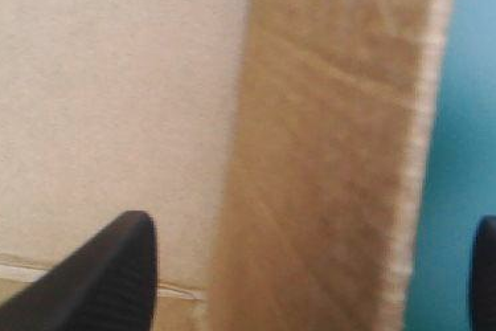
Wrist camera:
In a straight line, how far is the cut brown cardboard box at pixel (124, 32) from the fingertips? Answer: 10.5 cm.
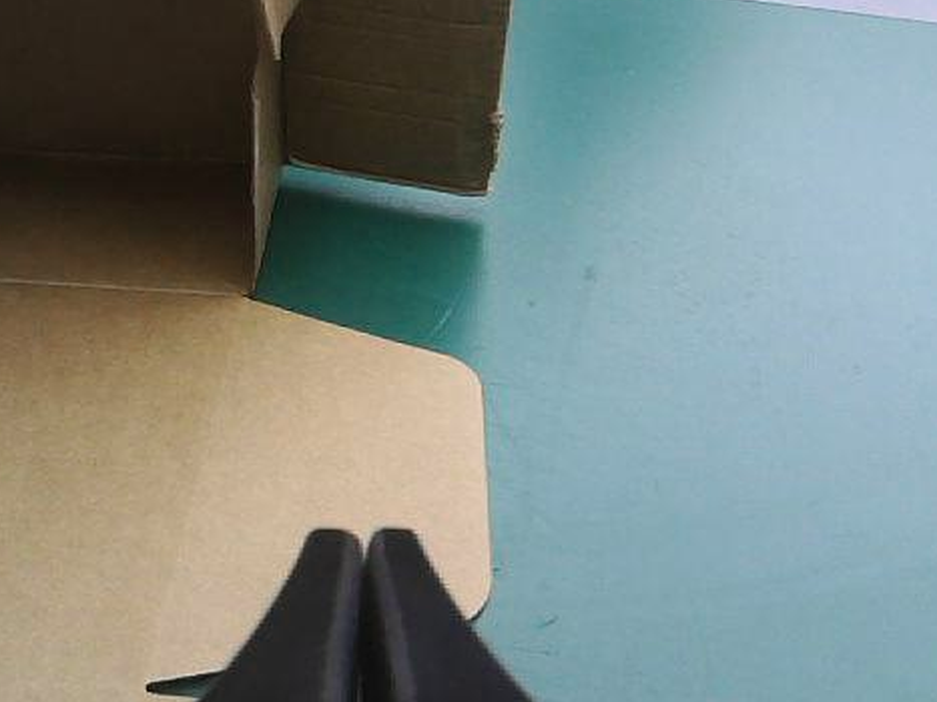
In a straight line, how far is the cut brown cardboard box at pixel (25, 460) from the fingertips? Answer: 24.4 cm.
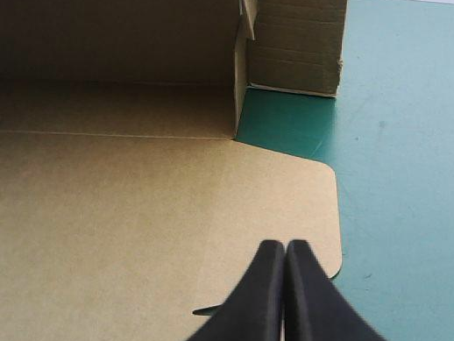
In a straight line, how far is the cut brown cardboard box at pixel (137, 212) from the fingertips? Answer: 24.6 cm.
